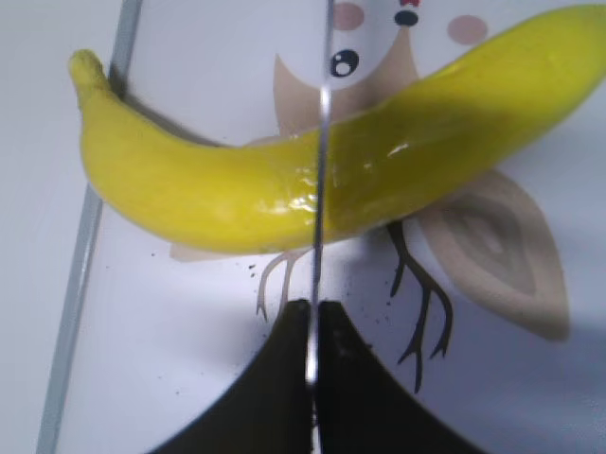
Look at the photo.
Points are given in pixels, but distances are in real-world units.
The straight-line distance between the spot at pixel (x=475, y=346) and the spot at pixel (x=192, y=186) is 111 millimetres.
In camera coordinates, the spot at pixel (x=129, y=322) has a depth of 184 millimetres.
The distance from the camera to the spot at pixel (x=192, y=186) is 147 millimetres.
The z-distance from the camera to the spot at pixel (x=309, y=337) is 100 millimetres.
